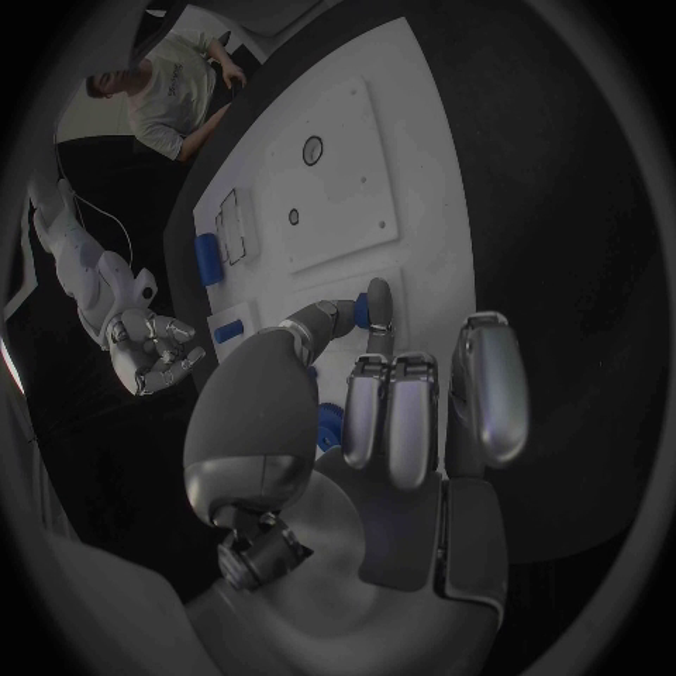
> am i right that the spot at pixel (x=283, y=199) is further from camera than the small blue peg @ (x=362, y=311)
Yes
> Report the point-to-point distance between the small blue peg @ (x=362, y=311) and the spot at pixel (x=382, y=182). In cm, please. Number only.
8
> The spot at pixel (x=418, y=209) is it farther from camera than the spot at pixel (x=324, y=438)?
No
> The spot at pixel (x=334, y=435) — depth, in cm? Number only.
19
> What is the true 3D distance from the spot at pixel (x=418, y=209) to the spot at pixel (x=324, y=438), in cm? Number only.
20
